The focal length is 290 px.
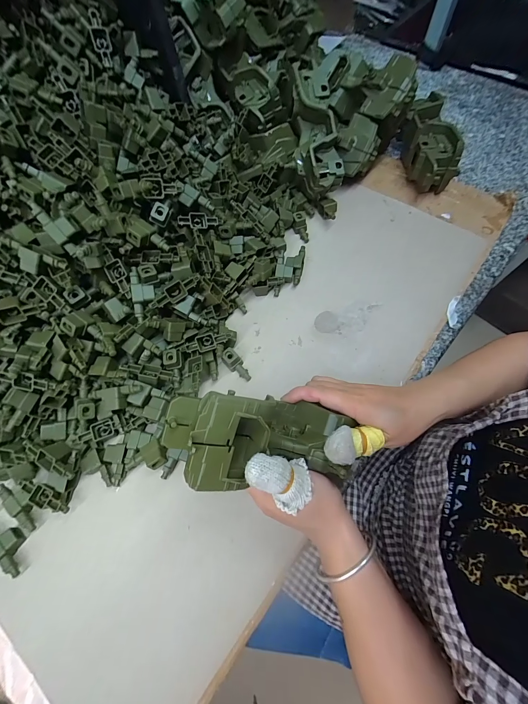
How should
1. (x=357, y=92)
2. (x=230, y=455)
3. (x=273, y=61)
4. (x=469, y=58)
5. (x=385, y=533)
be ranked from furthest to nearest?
(x=469, y=58), (x=273, y=61), (x=357, y=92), (x=385, y=533), (x=230, y=455)

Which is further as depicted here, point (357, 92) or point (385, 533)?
point (357, 92)

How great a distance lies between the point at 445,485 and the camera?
0.251 meters

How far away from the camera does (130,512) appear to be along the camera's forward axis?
0.333 m

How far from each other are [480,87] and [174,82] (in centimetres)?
62.9

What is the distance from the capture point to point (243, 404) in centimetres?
22.9

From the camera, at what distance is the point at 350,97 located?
462mm

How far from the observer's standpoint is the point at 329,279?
43.6cm

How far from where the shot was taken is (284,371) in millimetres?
384

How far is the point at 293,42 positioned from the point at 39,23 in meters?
0.436

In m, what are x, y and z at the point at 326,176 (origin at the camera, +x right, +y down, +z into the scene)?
(0.093, -0.260, 0.433)

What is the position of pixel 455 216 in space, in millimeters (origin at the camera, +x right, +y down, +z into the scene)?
(305, -217, 466)

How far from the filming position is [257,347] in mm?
395

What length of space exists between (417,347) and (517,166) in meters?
0.423

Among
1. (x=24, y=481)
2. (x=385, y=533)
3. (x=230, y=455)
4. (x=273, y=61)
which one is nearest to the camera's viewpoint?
(x=230, y=455)

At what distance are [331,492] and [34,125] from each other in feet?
1.667

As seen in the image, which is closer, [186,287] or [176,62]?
[186,287]

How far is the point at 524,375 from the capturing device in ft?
1.006

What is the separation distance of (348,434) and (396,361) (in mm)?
172

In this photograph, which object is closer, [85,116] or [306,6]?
[85,116]

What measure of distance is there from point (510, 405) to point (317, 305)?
241 mm

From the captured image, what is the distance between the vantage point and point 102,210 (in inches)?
12.67

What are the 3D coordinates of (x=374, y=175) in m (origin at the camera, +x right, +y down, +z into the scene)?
(0.193, -0.308, 0.509)
